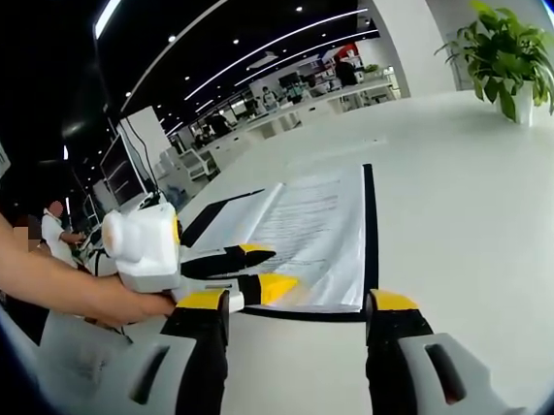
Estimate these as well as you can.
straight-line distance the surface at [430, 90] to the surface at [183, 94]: 552.4 cm
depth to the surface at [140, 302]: 15.7 cm
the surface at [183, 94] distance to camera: 453.9 cm
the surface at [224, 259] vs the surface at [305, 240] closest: The surface at [224, 259]
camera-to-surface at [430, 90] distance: 173.8 cm
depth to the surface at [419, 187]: 25.7 cm
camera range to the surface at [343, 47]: 461.3 cm
